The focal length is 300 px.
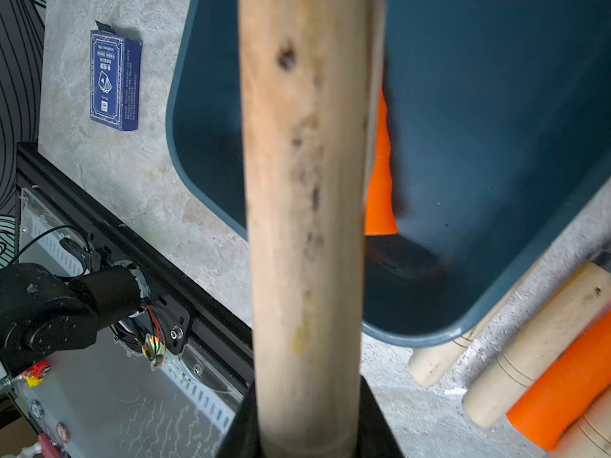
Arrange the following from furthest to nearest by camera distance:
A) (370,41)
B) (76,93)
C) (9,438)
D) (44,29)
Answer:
(9,438), (44,29), (76,93), (370,41)

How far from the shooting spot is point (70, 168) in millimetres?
416

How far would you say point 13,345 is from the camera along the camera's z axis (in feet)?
0.84

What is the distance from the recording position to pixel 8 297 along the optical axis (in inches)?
10.44

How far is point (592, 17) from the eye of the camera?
0.541 ft

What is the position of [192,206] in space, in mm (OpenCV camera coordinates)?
(-125, -23, 329)

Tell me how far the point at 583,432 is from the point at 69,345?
423mm

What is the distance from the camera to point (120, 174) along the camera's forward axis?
37.2 centimetres

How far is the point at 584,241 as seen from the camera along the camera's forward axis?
18.8 cm

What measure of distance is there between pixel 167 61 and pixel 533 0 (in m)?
0.31

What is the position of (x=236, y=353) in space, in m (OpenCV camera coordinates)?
(-0.077, 0.129, 0.336)

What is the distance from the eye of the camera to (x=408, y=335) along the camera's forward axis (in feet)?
0.58

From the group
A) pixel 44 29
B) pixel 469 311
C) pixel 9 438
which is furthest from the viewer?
pixel 9 438

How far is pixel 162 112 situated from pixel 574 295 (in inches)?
15.02

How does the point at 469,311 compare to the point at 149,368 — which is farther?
the point at 149,368

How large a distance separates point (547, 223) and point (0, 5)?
61.5cm

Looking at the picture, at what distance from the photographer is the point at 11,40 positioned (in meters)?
0.40

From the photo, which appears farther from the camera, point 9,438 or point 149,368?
point 9,438

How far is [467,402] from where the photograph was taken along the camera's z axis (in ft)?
0.72

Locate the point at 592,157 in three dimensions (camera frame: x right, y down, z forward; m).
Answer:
(0.128, -0.030, 0.133)

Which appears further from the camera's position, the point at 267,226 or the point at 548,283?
the point at 548,283

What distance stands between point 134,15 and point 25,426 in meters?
0.80

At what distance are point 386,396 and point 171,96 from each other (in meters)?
0.29
